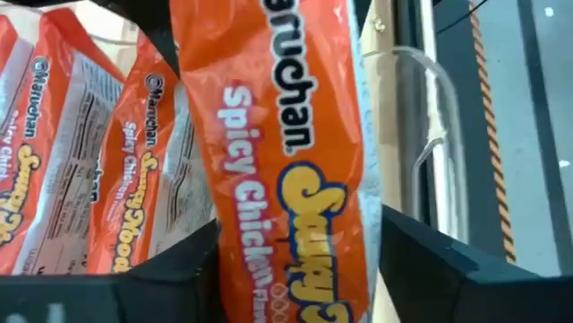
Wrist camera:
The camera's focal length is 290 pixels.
I want the one farther from the camera, point <549, 71> or the packet at <286, 161>.

point <549, 71>

how far is point <549, 71> from the packet at <286, 161> in real life
Give it in centimetres.

177.2

checking depth order, point <209, 30> or point <170, 40> nearer the camera?

point <209, 30>

